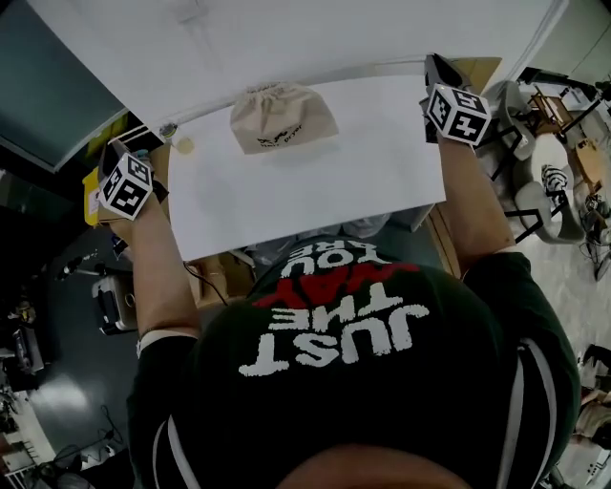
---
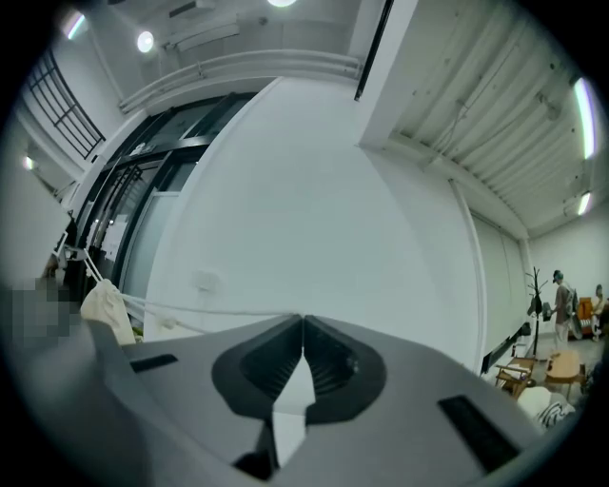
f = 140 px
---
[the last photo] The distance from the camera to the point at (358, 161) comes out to ninety-four centimetres.
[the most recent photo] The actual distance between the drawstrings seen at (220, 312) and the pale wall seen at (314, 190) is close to eighty centimetres.
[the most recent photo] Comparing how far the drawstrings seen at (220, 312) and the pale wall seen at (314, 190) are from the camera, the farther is the pale wall.
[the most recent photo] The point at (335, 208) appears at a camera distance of seventy-eight centimetres.
